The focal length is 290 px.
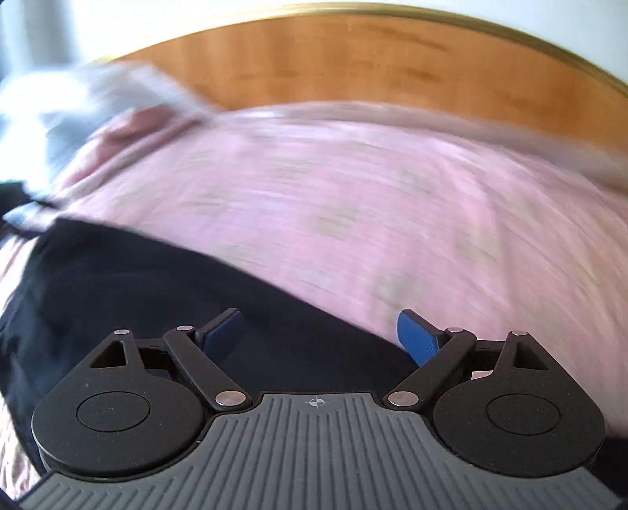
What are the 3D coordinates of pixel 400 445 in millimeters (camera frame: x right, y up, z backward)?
(15, -35, -44)

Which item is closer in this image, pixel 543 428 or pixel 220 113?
pixel 543 428

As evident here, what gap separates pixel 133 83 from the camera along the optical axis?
0.498 meters

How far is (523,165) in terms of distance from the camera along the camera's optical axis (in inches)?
15.04

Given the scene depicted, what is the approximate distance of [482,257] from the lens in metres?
0.298

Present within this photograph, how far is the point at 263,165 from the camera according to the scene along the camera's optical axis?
0.442 metres

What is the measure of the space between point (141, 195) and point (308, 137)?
304 millimetres

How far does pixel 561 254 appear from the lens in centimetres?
28.8

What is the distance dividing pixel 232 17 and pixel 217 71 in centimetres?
12.2

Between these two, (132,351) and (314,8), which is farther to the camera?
(314,8)

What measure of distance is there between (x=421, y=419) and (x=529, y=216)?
397 mm

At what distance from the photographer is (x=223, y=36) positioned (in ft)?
1.381

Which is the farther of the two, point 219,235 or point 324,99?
point 324,99

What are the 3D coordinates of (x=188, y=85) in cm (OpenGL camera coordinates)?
(-28.5, 36.9, -53.0)

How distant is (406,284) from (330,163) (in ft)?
0.756

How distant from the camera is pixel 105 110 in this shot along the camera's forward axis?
20.52 inches

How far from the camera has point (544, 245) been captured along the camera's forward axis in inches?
11.79
